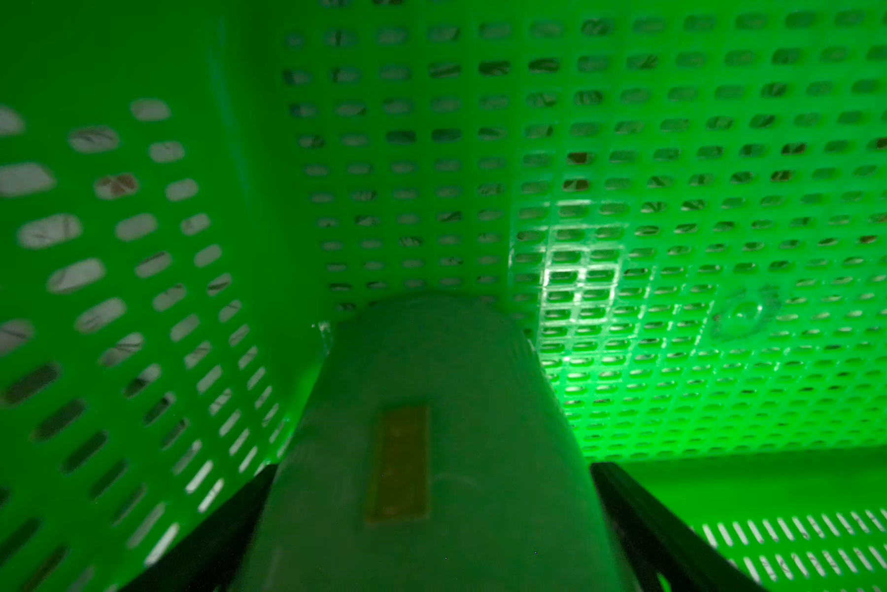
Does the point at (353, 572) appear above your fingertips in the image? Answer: no
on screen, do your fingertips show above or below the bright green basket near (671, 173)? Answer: below
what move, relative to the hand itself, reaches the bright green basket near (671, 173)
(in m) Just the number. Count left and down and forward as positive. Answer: (-0.064, -0.074, +0.038)
